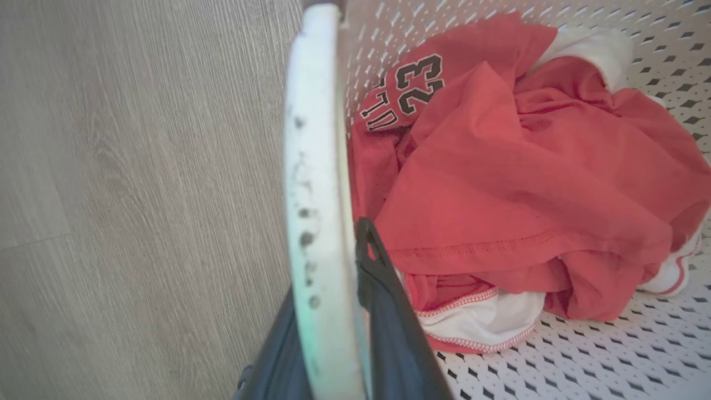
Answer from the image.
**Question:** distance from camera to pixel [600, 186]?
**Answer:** ~13.3 centimeters

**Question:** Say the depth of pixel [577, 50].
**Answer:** ~16.6 centimeters

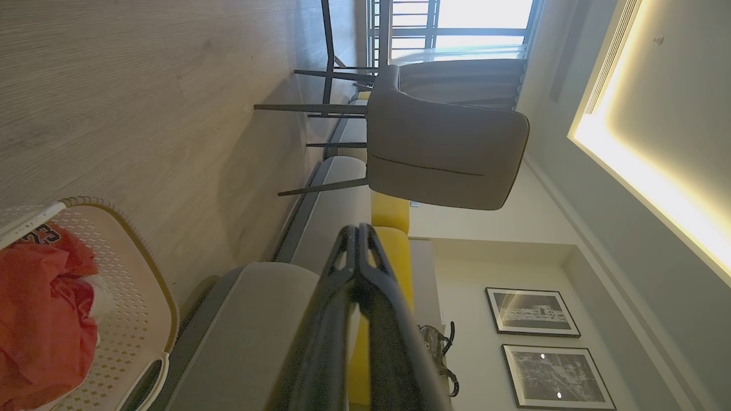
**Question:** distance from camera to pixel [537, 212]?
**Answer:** ~299.0 centimeters

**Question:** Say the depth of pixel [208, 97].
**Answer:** ~75.6 centimeters

